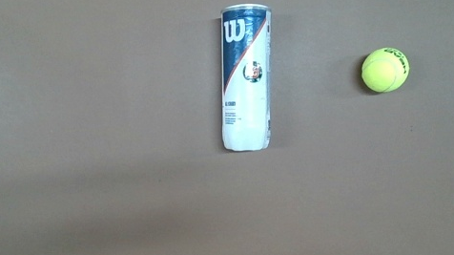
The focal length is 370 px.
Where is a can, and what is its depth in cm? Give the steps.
Location: (246, 23)
Edge pixels: (246, 4), (246, 150)
Apparent span = 150 − 4 = 146 px
True span ≈ 20.9 cm
Distance = focal length × true span ÷ apparent span = 370 × 20.9 ÷ 146 = 53.0 cm
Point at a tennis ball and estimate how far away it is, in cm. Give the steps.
Location: (385, 69)
Edge pixels: (385, 48), (385, 92)
Apparent span = 92 − 48 = 44 px
True span ≈ 6.5 cm
Distance = focal length × true span ÷ apparent span = 370 × 6.5 ÷ 44 = 54.7 cm
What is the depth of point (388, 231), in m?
0.644
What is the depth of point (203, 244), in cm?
64.9
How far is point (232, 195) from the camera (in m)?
0.636
